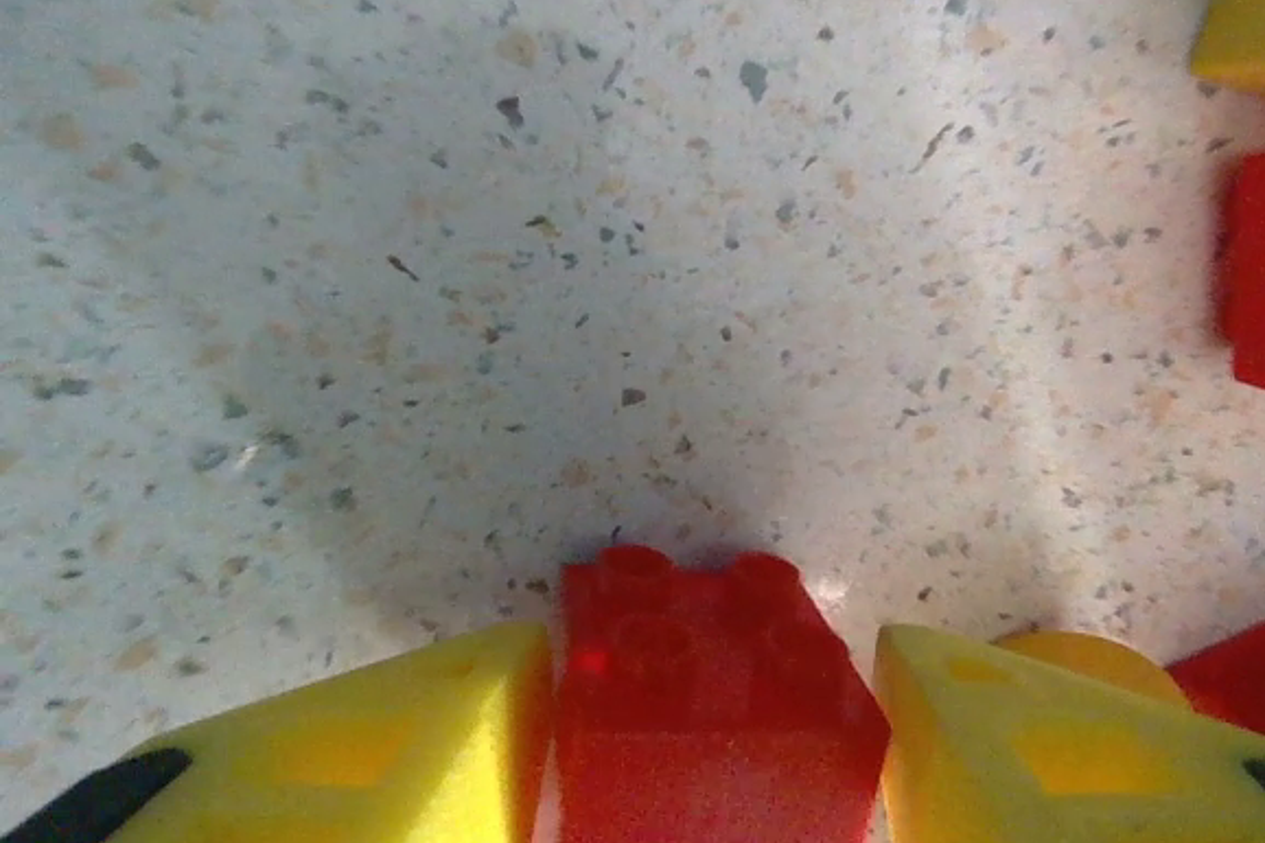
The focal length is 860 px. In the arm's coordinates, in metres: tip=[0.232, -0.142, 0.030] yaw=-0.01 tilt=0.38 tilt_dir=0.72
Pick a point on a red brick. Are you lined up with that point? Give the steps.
Red brick: pixel (683, 644)
Going straight down, the gripper lands at: (711, 666)
Gap right in the picture ~ -0.004 m
Gap up in the picture ~ 0.006 m
Picture right, in the arm's axes = (cos(yaw), sin(yaw)) = (cos(-0.01), sin(-0.01)) = (1.000, -0.010)
Picture up, in the arm's axes = (-sin(yaw), cos(yaw)) = (0.010, 1.000)
Move = gap right * picture right + gap up * picture up = -0.004 * (1.000, -0.010) + 0.006 * (0.010, 1.000) = (-0.004, 0.006) m
New position = tip + move = (0.232, -0.142) + (-0.004, 0.006) = (0.228, -0.136) m
Length of the move = sqrt((-0.004)**2 + 0.006**2) = 0.007 m
Lined up (within 0.02 m)? 0.007 < 0.02, so yes
